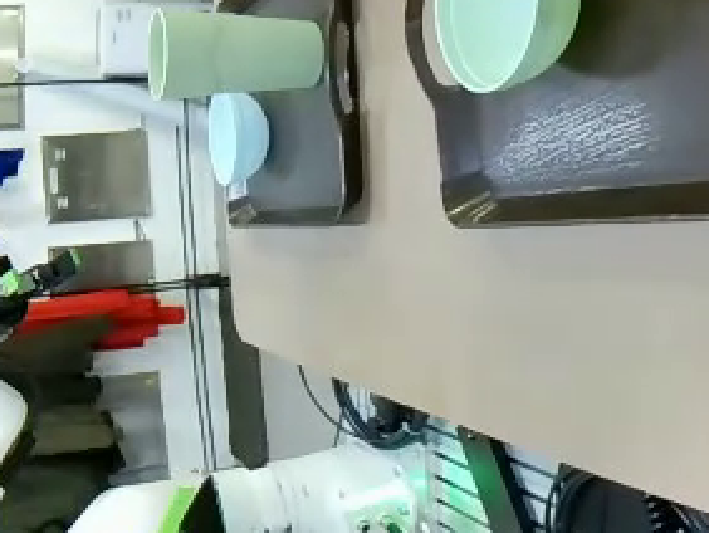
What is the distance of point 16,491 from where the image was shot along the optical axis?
3912 mm

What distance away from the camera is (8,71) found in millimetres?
4195

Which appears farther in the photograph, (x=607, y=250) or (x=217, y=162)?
(x=217, y=162)

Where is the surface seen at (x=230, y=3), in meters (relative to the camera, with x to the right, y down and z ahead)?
(-0.157, -0.320, 1.084)

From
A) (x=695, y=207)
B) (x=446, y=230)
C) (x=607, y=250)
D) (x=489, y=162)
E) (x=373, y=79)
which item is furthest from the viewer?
(x=373, y=79)

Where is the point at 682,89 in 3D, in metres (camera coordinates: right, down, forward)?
(0.165, -0.090, 0.436)

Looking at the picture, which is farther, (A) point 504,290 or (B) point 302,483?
(B) point 302,483

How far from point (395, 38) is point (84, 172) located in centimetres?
392.4

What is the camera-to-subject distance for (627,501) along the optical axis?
71.6 centimetres

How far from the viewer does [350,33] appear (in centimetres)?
80.8

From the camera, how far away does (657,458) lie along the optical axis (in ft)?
1.600

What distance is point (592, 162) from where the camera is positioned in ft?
1.673

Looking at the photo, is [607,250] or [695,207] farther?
[607,250]

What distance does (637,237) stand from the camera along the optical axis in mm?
487

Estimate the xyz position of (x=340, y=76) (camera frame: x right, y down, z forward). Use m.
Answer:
(-0.014, -0.171, 0.812)

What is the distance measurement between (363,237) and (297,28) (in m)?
0.213

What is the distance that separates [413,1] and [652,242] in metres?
0.265

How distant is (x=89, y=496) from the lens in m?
4.082

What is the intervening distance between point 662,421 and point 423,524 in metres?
0.642

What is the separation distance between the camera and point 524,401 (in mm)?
610

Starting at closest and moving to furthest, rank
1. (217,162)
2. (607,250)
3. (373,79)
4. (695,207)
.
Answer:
1. (695,207)
2. (607,250)
3. (373,79)
4. (217,162)

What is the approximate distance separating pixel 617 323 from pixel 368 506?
0.640 metres

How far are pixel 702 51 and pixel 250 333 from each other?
0.856 meters
